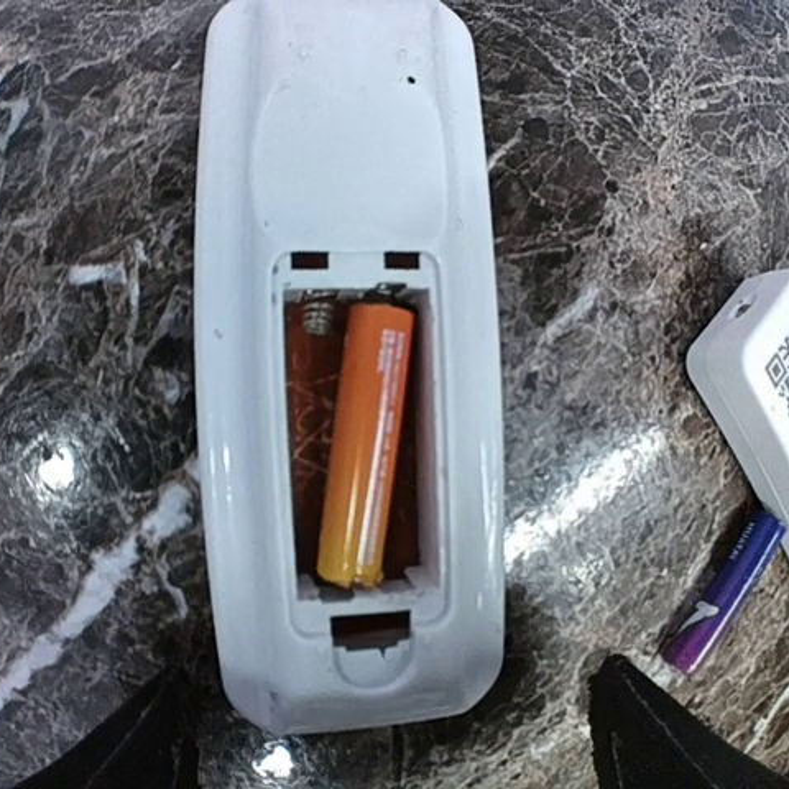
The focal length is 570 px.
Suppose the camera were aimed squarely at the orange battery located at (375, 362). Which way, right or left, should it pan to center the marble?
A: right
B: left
A

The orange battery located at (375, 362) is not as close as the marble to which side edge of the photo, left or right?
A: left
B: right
B

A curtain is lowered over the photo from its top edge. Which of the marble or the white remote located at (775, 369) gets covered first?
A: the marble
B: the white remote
A

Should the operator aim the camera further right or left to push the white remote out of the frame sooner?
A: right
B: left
B

